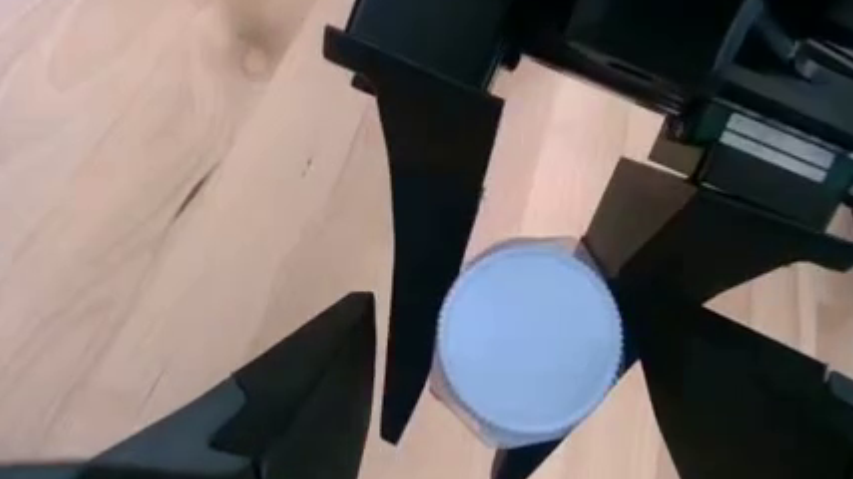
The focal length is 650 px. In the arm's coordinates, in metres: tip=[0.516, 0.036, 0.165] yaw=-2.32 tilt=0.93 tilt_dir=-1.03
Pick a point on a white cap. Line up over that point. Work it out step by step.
White cap: at (528, 326)
Where the gripper would land: (519, 325)
Error right in the picture ≈ -0.006 m
Error up in the picture ≈ -0.005 m
Picture right, in the arm's axes = (cos(yaw), sin(yaw)) = (cos(-2.32), sin(-2.32)) = (-0.681, -0.732)
Picture up, in the arm's axes = (-sin(yaw), cos(yaw)) = (0.732, -0.681)
Move = error right × picture right + error up × picture up = -0.006 × (-0.681, -0.732) + (-0.005) × (0.732, -0.681) = (0.000, 0.008) m
New position = tip + move = (0.516, 0.036) + (0.000, 0.008) = (0.516, 0.044) m
Length of the move = √(0.000² + 0.008²) = 0.008 m
Already lined up (within 0.02 m)? 0.008 < 0.02, so yes
